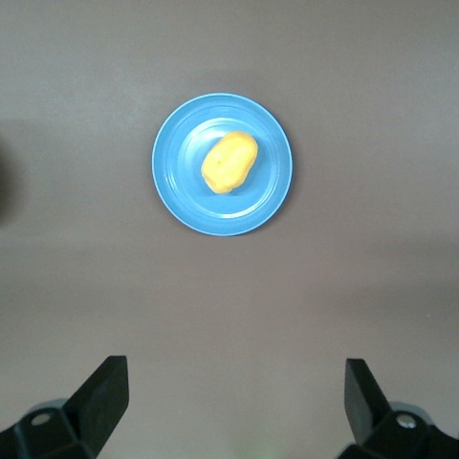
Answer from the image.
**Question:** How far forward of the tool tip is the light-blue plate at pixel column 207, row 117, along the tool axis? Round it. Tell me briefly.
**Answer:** 38 cm along the approach axis.

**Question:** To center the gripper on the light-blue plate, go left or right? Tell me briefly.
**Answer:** left

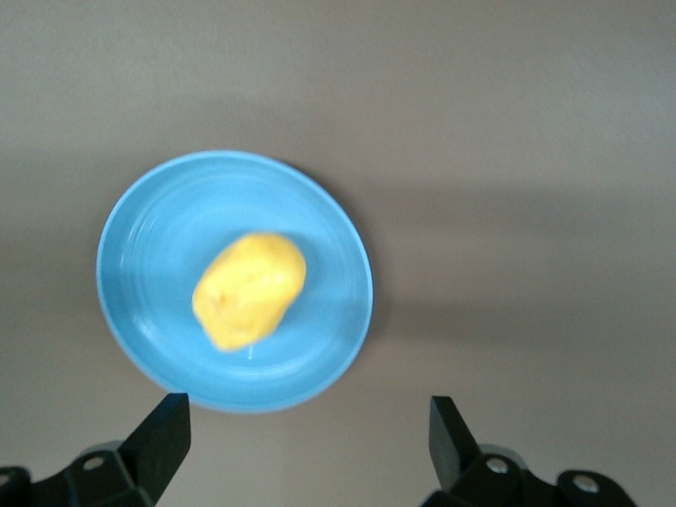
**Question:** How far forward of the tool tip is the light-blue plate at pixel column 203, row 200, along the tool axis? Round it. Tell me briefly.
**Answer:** 14 cm along the approach axis.

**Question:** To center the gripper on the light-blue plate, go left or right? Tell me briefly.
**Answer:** left

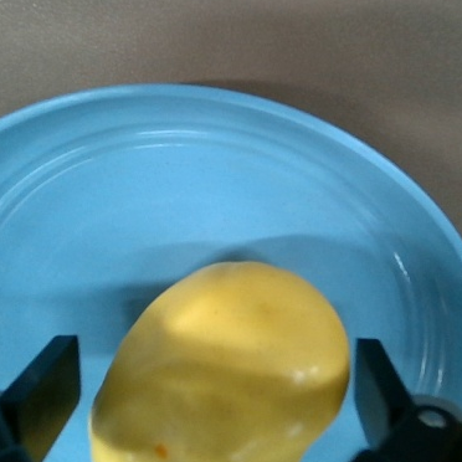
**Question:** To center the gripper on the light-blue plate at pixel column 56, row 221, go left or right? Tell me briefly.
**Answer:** left

